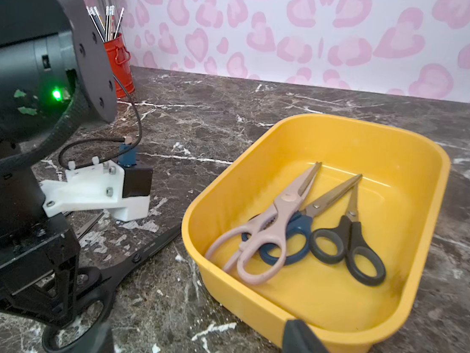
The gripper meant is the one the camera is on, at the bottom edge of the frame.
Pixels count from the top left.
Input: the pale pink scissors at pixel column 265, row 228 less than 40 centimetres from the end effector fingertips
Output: Yes.
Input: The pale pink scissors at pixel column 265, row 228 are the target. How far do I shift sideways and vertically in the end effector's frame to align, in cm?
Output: The gripper should go 7.1 centimetres to the right and 8.3 centimetres down.
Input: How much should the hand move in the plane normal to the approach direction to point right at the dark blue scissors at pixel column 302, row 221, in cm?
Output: The alignment correction needed for the dark blue scissors at pixel column 302, row 221 in the gripper's frame is 11.0 centimetres to the right and 8.0 centimetres down.
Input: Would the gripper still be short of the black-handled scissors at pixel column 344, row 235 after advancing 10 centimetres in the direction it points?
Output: Yes.
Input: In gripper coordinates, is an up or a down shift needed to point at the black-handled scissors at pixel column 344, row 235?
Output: Move the gripper down.
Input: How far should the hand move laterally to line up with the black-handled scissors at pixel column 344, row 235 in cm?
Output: Maybe 14.2 centimetres to the right.
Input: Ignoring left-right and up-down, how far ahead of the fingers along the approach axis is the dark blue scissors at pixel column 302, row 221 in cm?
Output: Roughly 18.0 centimetres ahead of the tips.
